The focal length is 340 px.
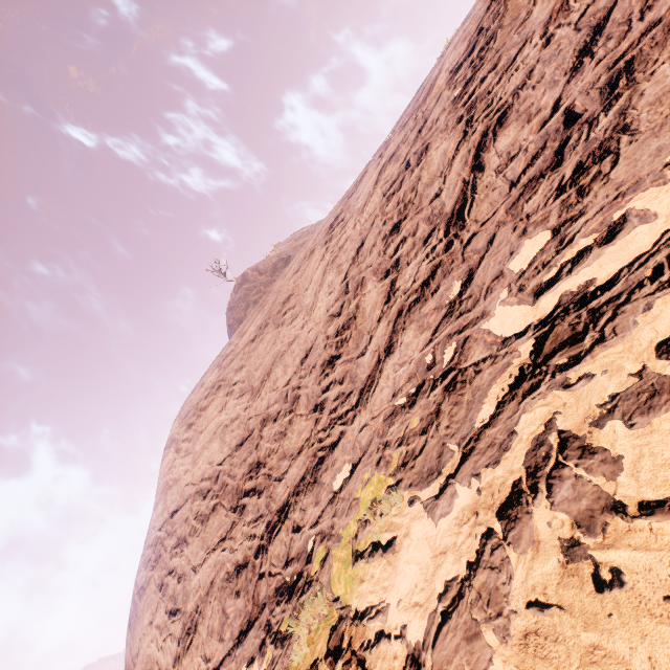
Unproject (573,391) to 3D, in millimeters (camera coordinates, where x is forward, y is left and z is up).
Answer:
(2002, -1423, -335)

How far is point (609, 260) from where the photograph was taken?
7.67 ft

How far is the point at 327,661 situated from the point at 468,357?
2.91 meters

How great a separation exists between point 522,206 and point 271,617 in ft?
20.1

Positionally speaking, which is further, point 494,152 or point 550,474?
point 494,152

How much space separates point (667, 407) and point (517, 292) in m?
1.86

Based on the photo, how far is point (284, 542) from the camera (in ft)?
17.5

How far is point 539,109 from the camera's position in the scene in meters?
4.21

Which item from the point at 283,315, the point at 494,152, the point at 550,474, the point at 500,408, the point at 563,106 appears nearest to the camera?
the point at 550,474

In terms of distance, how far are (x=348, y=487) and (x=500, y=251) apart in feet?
11.4

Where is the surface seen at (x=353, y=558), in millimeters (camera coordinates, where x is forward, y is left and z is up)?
(3371, -184, -2249)

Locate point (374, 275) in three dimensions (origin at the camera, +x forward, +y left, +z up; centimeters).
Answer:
(687, -80, 121)

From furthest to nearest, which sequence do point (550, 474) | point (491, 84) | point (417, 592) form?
point (491, 84) → point (417, 592) → point (550, 474)

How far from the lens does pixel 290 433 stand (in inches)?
285

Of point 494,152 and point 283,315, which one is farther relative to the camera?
point 283,315

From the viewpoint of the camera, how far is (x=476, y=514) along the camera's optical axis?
6.95 feet

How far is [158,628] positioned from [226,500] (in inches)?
115

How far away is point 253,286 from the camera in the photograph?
26641 millimetres

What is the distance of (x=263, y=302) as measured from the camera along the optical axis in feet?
47.1

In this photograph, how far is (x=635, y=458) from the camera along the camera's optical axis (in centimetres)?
145

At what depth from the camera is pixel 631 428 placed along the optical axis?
1541 mm

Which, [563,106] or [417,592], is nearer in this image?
[417,592]

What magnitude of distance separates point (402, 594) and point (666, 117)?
4037 mm
